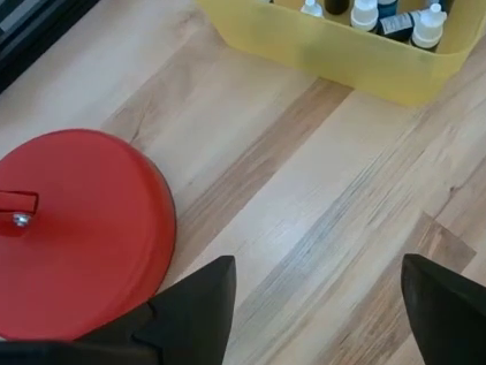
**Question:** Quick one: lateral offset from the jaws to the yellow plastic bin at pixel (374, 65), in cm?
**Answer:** 4.2cm to the right

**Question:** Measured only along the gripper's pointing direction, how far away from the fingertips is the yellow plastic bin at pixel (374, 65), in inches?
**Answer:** 5.6in

